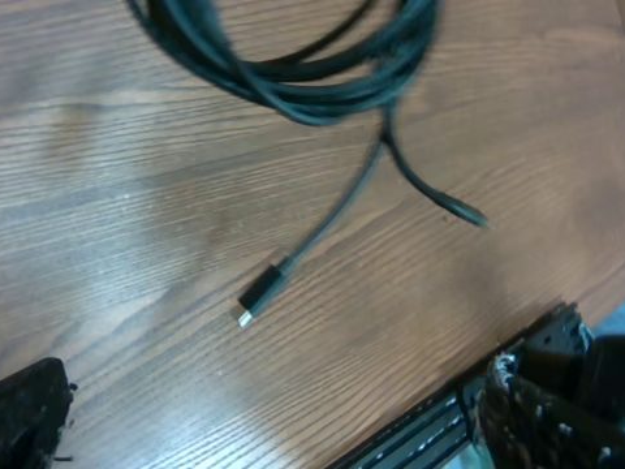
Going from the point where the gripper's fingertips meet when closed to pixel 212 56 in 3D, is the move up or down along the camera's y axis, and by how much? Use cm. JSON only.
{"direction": "up", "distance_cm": 9.7}

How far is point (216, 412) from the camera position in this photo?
343 millimetres

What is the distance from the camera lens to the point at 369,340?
430 millimetres

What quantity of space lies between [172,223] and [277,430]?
0.202 meters

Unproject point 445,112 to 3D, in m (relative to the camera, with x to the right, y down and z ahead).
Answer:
(0.160, -0.148, 0.526)

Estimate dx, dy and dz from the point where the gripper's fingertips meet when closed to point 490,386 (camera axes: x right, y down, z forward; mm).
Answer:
(47, 0, 1)

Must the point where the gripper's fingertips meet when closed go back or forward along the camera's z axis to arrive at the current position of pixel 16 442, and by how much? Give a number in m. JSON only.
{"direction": "back", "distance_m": 0.019}

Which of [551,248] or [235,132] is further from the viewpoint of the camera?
[551,248]

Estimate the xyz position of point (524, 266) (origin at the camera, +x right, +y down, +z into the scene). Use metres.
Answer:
(0.273, 0.041, 0.570)

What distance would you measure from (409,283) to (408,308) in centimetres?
2.6

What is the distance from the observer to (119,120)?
327 millimetres

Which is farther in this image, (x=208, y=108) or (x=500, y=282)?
(x=500, y=282)

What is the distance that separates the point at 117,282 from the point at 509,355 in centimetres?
41.9

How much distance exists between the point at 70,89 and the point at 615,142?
800 mm

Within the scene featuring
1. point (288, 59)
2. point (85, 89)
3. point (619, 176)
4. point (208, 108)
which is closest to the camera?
point (85, 89)

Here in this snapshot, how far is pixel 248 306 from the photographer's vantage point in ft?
1.202

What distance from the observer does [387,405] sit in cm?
43.2

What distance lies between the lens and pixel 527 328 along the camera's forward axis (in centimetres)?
55.6

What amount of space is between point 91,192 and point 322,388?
0.264 meters

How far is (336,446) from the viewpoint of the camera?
39.7 centimetres

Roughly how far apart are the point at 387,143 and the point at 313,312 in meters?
0.203

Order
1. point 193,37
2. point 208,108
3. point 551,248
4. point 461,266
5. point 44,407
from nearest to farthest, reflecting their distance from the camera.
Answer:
point 44,407
point 193,37
point 208,108
point 461,266
point 551,248

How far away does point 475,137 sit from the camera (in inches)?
21.63

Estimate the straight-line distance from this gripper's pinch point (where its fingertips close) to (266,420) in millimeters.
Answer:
299

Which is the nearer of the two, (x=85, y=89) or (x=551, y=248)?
(x=85, y=89)

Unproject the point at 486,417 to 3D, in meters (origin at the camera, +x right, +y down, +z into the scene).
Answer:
(0.038, 0.041, 0.097)

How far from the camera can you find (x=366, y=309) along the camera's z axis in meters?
0.432
